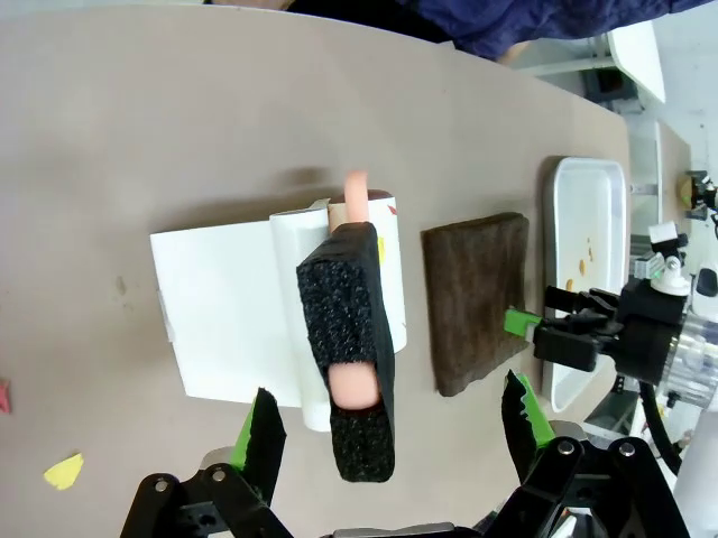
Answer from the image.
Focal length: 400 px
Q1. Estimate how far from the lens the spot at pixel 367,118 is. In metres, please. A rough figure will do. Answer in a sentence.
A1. From where the picture was taken, the spot at pixel 367,118 is about 0.29 m away.

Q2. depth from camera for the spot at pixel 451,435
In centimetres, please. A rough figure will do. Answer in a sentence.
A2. The spot at pixel 451,435 appears at a camera distance of 42 cm.

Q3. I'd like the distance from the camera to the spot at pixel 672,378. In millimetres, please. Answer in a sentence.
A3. The spot at pixel 672,378 is at a depth of 268 mm.

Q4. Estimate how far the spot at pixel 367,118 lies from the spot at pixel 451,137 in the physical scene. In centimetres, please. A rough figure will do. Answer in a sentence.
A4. The distance of the spot at pixel 451,137 from the spot at pixel 367,118 is about 10 cm.

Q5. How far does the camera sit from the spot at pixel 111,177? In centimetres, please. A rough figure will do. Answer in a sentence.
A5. The distance from the camera to the spot at pixel 111,177 is 19 cm.

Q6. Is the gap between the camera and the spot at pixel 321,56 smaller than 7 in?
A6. No

